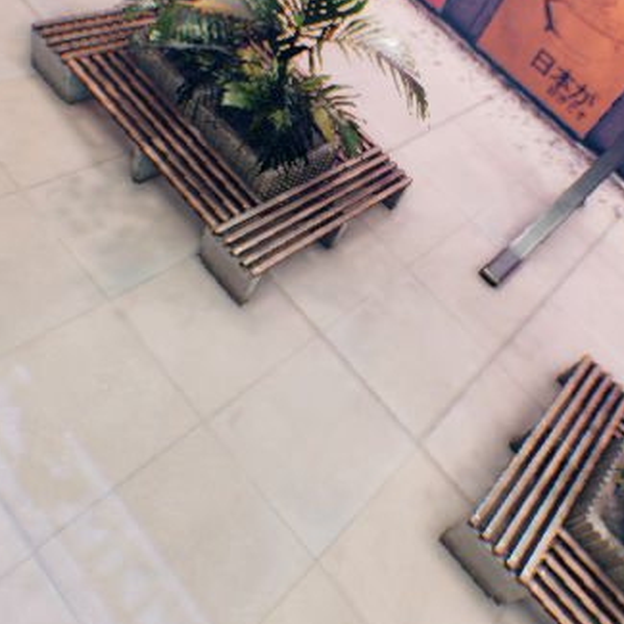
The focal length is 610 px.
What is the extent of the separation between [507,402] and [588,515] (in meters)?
1.67

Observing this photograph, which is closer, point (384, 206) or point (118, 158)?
point (118, 158)

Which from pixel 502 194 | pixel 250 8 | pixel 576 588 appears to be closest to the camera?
pixel 250 8

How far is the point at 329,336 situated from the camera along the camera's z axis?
22.3 ft

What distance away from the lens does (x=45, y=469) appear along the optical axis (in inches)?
216

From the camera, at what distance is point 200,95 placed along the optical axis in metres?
6.73

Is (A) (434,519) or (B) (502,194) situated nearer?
(A) (434,519)

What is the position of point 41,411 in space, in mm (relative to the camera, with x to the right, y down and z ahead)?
(-2161, 730, 5678)

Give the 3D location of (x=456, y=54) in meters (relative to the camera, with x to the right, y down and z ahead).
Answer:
(2.66, -4.77, 10.48)

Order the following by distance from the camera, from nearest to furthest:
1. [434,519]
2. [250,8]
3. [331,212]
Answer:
[250,8]
[434,519]
[331,212]

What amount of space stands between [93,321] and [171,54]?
10.4 feet

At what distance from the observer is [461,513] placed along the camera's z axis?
20.6ft

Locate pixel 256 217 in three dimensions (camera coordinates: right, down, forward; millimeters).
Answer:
(-577, -1070, 6776)

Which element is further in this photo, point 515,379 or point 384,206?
point 384,206

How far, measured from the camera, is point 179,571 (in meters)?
5.43

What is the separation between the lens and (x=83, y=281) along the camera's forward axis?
631cm

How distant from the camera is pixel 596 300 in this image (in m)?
8.34

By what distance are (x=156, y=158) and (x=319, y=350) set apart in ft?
8.61

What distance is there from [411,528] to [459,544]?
17.9 inches

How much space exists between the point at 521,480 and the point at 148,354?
366cm

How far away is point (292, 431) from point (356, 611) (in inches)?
61.0

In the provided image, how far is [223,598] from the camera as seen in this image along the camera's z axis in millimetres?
5422

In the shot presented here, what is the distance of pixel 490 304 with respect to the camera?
7.71 metres
